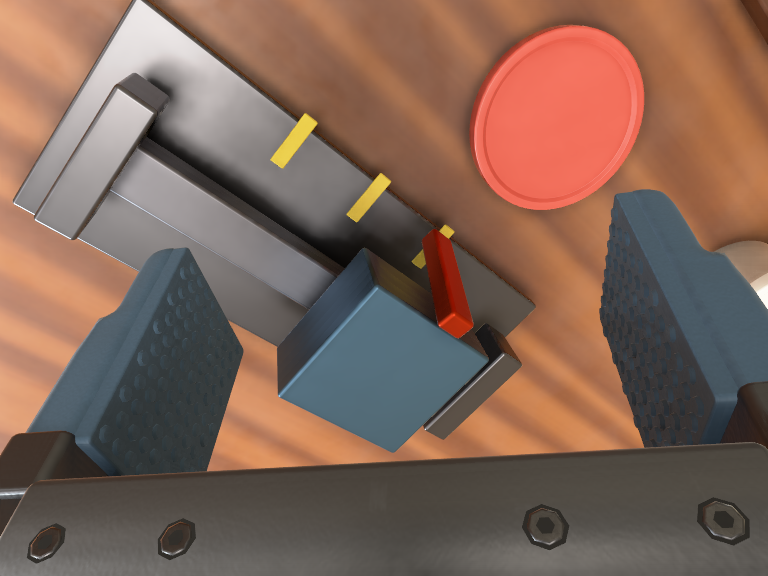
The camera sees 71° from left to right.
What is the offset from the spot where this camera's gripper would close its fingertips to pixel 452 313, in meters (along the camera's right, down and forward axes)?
(0.025, 0.012, 0.101)

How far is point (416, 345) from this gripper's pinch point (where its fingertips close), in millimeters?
123

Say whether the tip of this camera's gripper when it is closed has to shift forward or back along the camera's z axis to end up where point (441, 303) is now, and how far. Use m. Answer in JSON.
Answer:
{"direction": "forward", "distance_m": 0.110}

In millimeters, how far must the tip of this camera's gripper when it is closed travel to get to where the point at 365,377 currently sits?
131

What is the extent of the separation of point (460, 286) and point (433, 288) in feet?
0.043

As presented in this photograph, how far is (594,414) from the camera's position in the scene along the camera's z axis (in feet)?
1.441

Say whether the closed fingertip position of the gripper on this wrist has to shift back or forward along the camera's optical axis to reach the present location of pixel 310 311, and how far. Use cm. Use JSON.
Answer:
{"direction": "forward", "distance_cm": 14.2}

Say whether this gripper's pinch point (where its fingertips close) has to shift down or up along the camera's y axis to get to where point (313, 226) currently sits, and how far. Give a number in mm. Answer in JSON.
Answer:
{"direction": "up", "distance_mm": 33}

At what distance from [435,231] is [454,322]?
6.6 centimetres

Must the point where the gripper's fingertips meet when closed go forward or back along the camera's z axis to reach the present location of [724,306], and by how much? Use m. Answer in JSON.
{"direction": "back", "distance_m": 0.048}

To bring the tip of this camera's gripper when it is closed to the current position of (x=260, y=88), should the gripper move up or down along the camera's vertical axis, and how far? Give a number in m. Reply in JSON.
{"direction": "up", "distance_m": 0.096}

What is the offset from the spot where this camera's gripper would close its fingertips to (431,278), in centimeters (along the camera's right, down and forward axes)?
(1.9, -0.3, 12.8)

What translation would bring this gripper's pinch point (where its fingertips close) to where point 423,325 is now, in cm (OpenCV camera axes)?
(1.4, 1.8, 11.4)

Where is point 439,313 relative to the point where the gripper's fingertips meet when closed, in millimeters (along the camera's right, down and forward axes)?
(20, 13, 107)

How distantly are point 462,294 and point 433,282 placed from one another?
0.050 ft

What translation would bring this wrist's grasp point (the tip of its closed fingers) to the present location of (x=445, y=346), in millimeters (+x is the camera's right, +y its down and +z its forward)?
(25, 29, 123)

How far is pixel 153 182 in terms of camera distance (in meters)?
0.241

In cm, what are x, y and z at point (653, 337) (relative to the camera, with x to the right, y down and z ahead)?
(4.7, 0.9, 9.4)

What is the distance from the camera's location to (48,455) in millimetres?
85

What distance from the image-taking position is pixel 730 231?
1.219 feet
